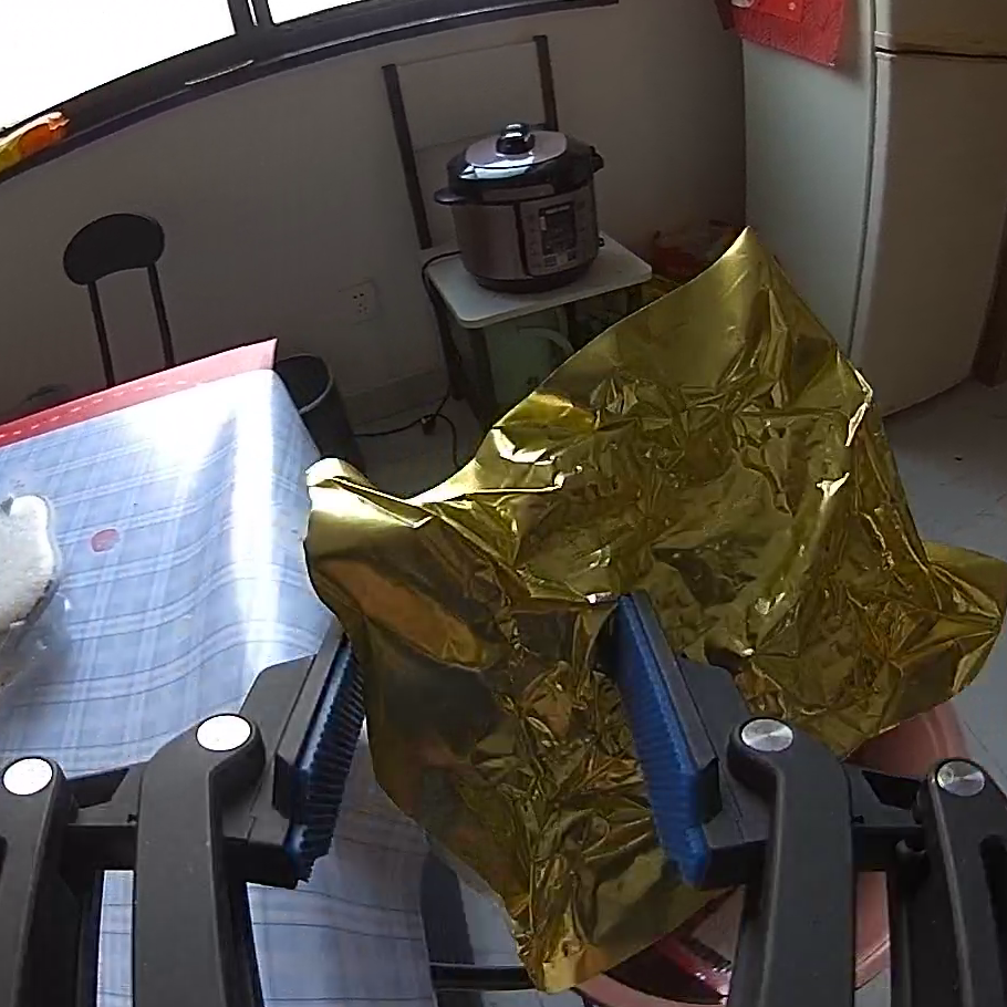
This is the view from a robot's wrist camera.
To bring the pressure cooker at <525, 205> horizontally closer to the black stool at <113, 245>, is moving it leftward in the image the wrong way?
No.
Which side of the black stool at <113, 245> do I nudge, right or left, so it ends up closer to the middle of the image?
Left.
Would panning the wrist camera slightly right bring the reddish round bin at <951, 741> nearer the image centre?
Yes.
Would pulling the fridge at <914, 61> to the left bring it closer to the centre of the photo?
Yes.
